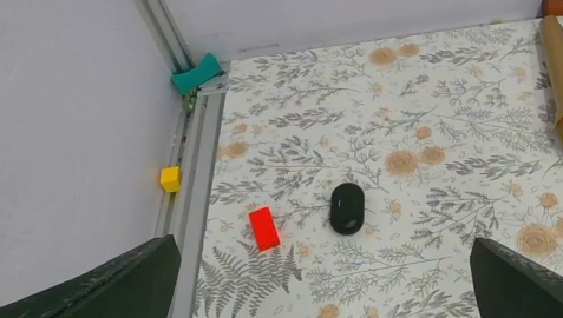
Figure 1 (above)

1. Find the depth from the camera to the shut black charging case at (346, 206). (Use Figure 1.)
57.5cm.
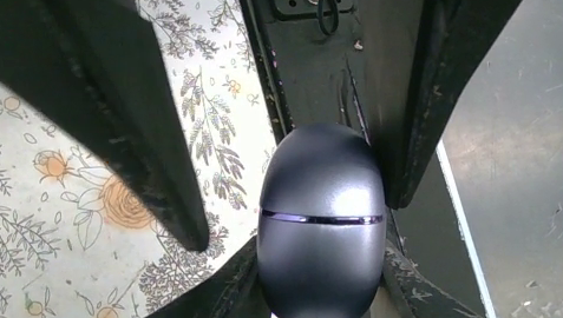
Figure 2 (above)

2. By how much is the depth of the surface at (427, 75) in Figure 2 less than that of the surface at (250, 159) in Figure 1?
59.9cm.
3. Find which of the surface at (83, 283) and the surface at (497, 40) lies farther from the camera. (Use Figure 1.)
The surface at (497, 40).
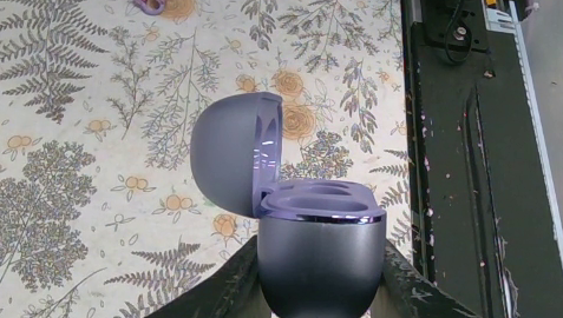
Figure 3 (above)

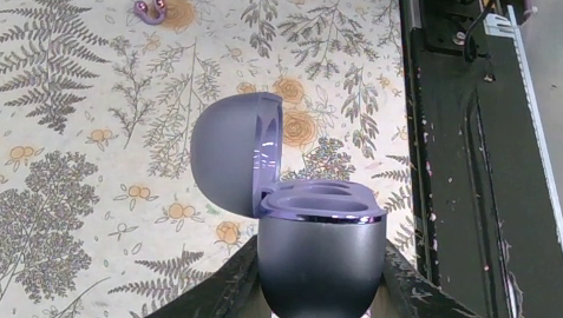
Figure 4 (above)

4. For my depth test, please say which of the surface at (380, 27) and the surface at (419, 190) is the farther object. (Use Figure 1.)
The surface at (380, 27).
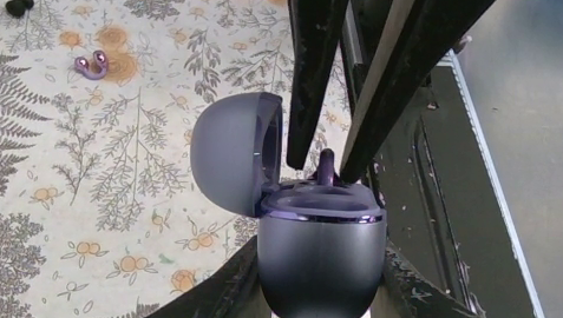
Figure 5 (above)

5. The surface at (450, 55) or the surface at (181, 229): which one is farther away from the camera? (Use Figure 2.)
The surface at (181, 229).
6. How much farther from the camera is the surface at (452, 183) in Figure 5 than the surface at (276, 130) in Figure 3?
37.0cm.
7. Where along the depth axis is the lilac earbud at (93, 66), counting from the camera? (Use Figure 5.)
51.0cm.
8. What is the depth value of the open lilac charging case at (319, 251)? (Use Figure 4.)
9.7cm.
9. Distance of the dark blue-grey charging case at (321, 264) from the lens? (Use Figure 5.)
9.7cm.
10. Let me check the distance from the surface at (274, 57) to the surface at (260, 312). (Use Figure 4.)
40.4cm.
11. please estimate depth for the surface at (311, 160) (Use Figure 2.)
10.8cm.
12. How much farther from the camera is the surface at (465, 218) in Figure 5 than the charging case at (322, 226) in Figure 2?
35.6cm.
